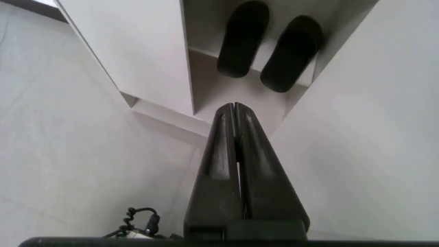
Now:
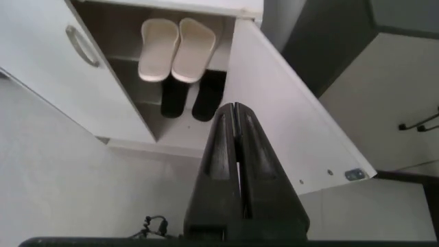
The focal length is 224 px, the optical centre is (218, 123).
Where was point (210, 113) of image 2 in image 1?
[285, 80]
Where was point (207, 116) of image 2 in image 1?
[282, 86]
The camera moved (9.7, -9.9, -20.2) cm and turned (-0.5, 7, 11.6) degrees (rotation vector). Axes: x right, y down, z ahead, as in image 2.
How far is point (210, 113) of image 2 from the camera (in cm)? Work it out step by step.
Same point in image 1: (285, 80)
Lens distortion: small
Corrected for the turn = (285, 80) rotated by (0.5, -7, -11.6) degrees = (247, 70)
Parallax in y = 70 - 113 = -43 px
Pixels from centre = 70 - 123 = -53 px
Depth = (focal length × move down - pixels from centre × move ahead) / parallax = (224 × (-9.9) - (-53) × (-20.2)) / (-43) = (-2217.6 - 1070.6) / (-43) = -3288.2 / (-43) = 76.5 cm
